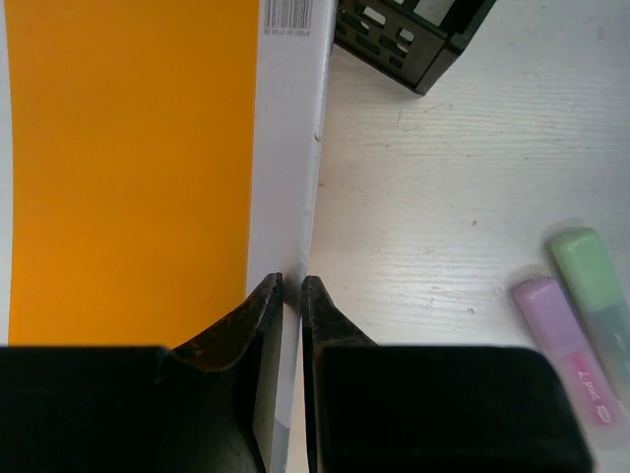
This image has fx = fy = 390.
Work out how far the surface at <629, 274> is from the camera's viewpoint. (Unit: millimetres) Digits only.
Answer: 224
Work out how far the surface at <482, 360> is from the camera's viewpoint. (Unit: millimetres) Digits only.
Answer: 33
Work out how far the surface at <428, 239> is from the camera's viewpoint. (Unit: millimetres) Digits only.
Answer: 237
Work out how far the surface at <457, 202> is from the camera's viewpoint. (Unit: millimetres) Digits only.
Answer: 230
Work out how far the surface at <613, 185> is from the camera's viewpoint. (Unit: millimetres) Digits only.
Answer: 217
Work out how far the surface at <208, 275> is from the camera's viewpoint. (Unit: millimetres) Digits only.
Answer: 205
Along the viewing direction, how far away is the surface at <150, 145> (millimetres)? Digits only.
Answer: 201
